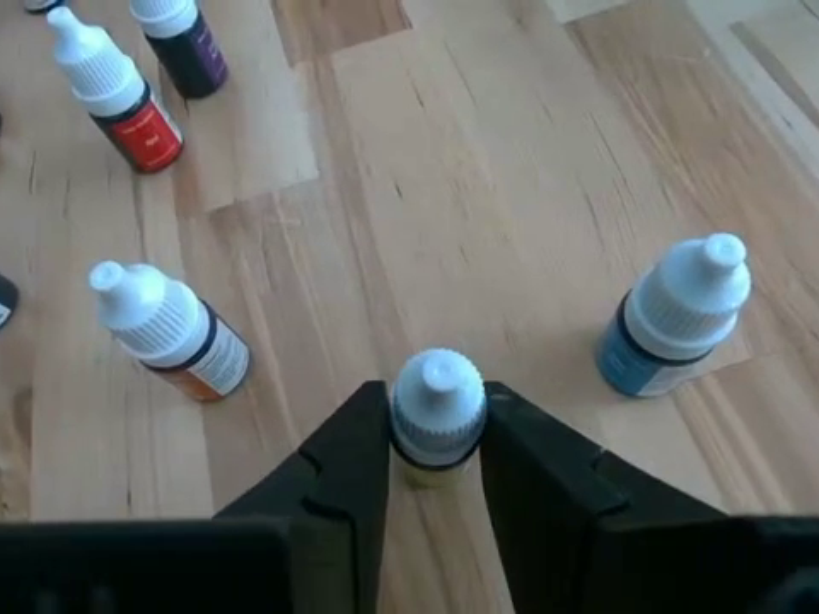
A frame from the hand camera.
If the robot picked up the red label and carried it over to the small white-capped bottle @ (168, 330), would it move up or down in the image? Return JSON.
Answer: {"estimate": "down"}
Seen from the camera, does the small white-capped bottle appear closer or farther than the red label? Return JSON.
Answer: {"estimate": "closer"}
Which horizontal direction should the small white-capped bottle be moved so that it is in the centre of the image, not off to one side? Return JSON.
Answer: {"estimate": "right"}
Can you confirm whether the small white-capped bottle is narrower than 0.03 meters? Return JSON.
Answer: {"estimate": true}
